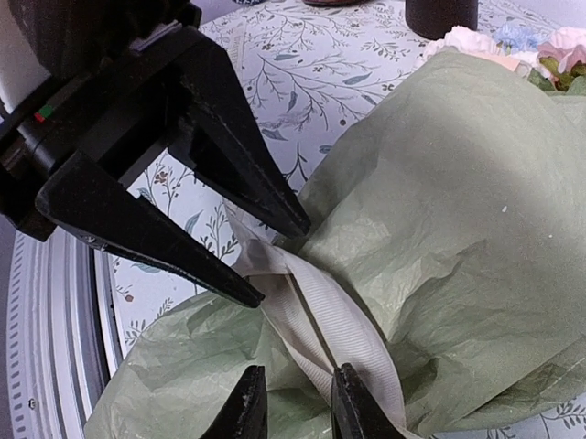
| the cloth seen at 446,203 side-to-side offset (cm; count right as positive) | 5.6 |
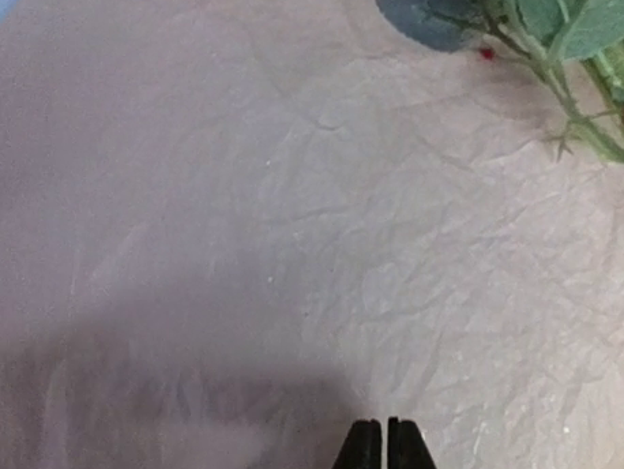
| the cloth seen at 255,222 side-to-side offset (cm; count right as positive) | -2.9 |
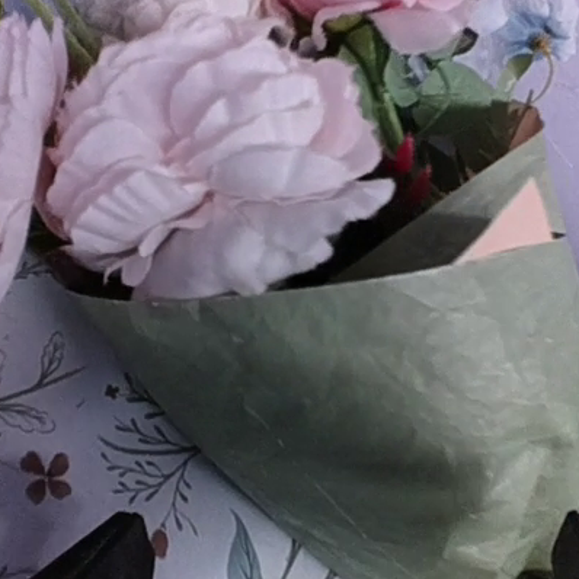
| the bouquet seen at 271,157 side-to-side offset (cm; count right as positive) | -1.3 |
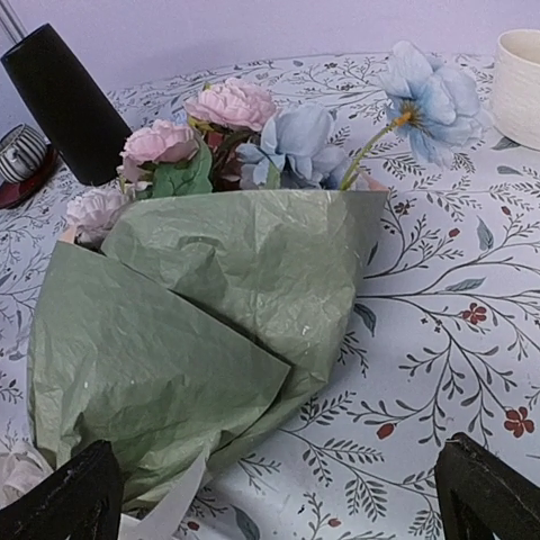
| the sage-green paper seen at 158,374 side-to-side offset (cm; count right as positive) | -5.9 |
